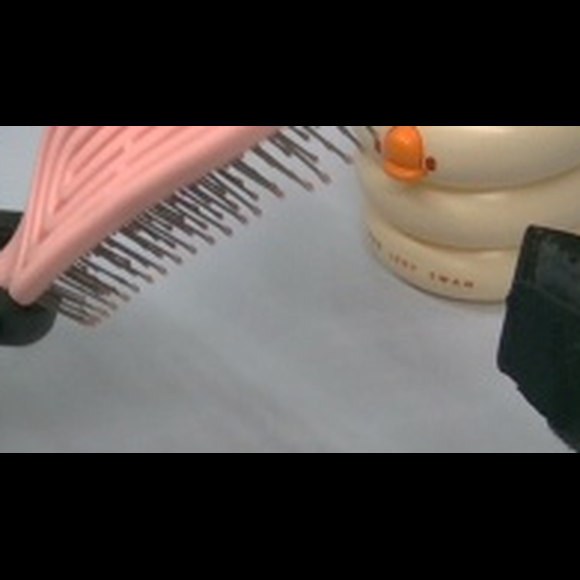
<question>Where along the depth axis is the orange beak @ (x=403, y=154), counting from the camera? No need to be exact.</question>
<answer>24 cm</answer>
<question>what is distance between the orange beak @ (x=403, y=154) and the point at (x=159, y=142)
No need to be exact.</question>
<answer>13 cm</answer>
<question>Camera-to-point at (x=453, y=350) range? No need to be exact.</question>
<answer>29 cm</answer>
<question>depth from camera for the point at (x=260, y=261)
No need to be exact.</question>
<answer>34 cm</answer>
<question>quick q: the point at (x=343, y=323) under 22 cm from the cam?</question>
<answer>Nope</answer>
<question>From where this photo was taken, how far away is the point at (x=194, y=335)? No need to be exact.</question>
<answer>31 cm</answer>
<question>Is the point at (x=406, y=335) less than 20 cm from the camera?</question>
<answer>Nope</answer>
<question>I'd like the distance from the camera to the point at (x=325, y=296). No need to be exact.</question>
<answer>32 cm</answer>
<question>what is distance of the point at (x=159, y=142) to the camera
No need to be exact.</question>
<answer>14 cm</answer>
